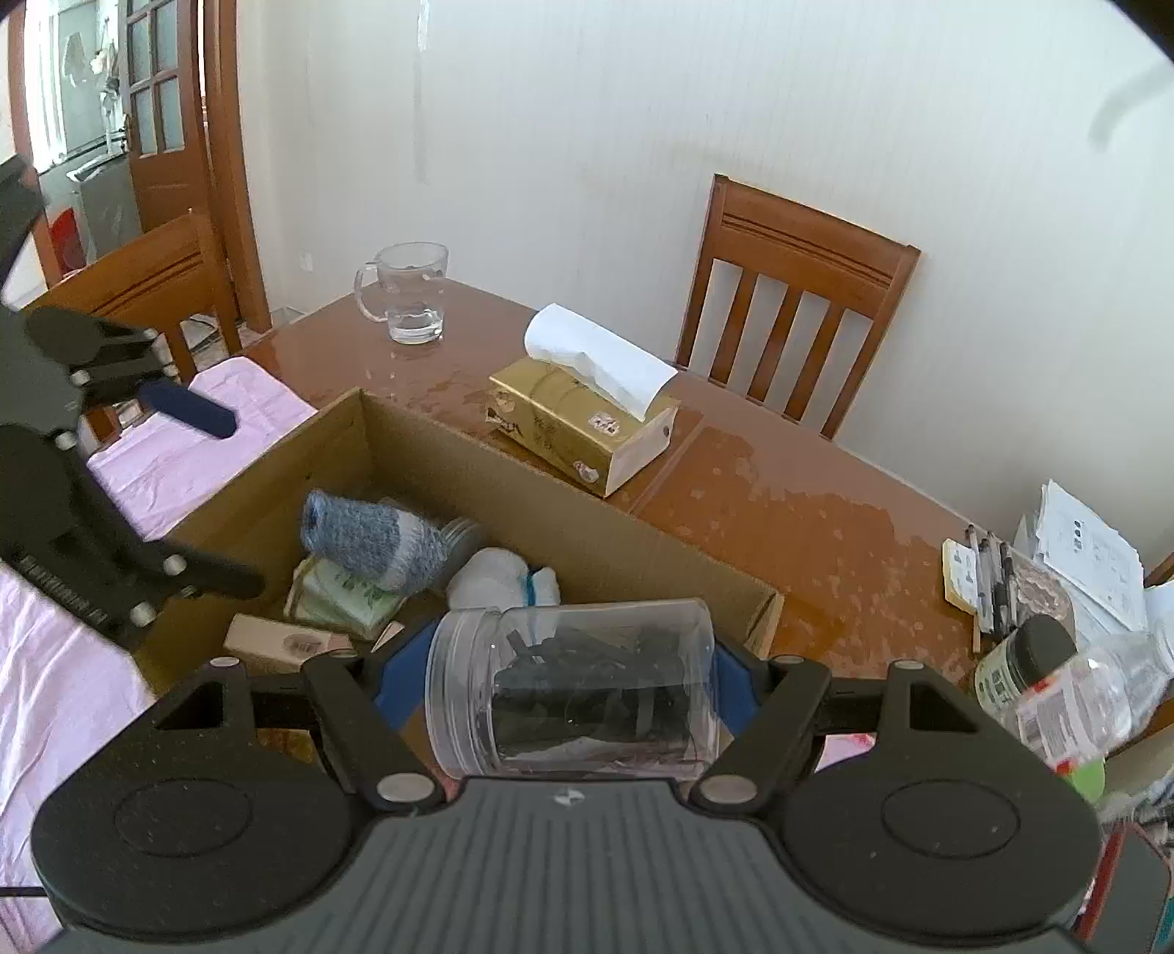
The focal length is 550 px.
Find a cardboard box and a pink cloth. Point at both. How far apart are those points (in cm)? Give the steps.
Cardboard box: pixel (544, 405), depth ≈ 42.2 cm
Pink cloth: pixel (156, 455), depth ≈ 41.3 cm
Gap across the image ≈ 37.6 cm
Depth gap = 42.2 - 41.3 = 0.9 cm
Distance = √(gap across the image² + depth gap²) = √(37.6² + 0.9²) = 37.6 cm
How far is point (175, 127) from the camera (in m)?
1.290
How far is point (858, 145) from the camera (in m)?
0.676
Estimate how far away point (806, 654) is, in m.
0.355
